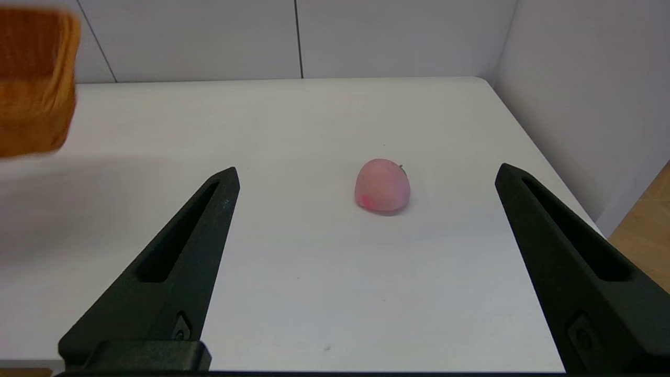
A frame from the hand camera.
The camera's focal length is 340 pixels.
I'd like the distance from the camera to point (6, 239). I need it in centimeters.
40.4 cm from the camera.
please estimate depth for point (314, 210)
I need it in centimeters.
Somewhere near 41.2 cm.
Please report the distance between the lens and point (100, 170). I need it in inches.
Looks like 19.7 in.
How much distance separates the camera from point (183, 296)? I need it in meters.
About 0.078 m.
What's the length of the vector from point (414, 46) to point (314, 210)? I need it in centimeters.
Roughly 43.2 cm in a straight line.
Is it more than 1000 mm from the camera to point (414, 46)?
No.
